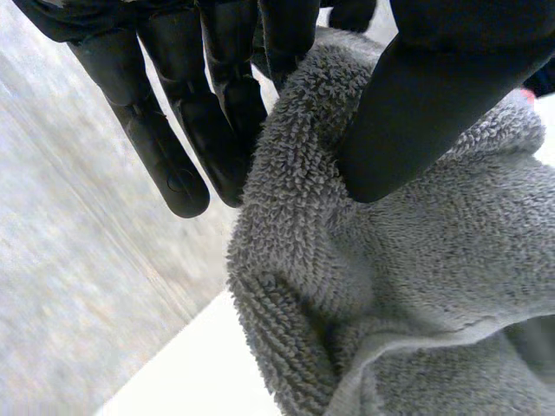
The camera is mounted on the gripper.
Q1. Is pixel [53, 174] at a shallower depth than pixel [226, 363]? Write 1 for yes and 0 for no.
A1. 0

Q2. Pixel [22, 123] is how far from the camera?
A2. 55.9 cm

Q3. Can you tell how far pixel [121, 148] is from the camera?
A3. 63.9 cm

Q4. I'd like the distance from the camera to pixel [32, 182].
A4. 56.0 cm

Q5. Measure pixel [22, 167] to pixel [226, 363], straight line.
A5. 45.7 cm

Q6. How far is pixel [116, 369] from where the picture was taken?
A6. 60.1 cm

